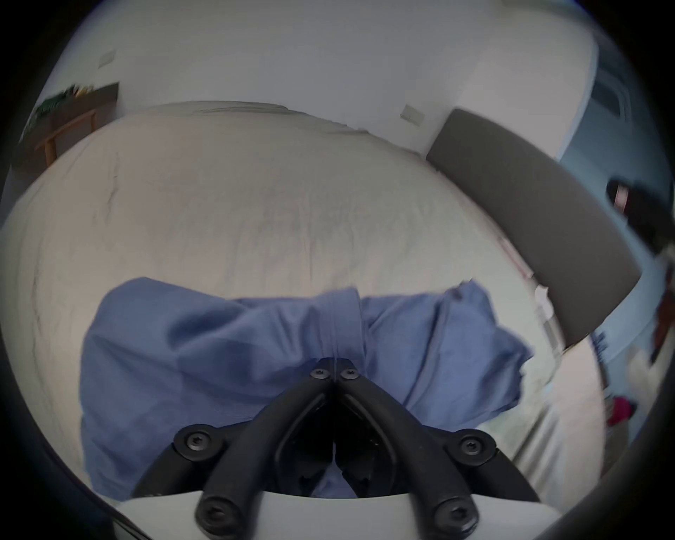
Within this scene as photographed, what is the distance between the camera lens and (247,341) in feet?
0.403

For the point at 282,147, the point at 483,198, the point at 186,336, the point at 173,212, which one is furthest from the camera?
the point at 483,198

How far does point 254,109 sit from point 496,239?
121.0 centimetres

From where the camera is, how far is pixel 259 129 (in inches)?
18.59

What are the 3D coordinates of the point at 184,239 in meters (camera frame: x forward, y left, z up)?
(0.166, 0.158, 0.032)

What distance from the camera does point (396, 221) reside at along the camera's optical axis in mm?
347

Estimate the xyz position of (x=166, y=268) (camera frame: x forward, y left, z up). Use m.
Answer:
(0.141, 0.158, 0.003)

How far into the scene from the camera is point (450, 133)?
1.017 m

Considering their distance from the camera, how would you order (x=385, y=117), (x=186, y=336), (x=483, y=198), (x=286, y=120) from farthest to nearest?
(x=385, y=117), (x=483, y=198), (x=286, y=120), (x=186, y=336)

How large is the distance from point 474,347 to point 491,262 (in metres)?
0.366

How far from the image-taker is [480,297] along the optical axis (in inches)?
10.26

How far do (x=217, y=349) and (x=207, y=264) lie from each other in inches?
3.50

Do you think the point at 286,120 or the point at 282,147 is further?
the point at 286,120

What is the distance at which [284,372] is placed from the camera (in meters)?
0.123

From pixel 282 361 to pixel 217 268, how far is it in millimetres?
105

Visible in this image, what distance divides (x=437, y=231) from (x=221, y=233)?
0.406 meters

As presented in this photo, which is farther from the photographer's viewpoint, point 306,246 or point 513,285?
point 513,285

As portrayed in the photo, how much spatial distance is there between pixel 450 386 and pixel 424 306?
0.315 feet

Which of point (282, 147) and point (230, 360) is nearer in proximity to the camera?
point (230, 360)

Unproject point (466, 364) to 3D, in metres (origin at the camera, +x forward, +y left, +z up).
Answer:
(0.191, -0.153, -0.111)

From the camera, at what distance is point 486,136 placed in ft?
2.530

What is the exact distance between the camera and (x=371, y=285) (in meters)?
0.222

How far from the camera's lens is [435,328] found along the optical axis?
199mm
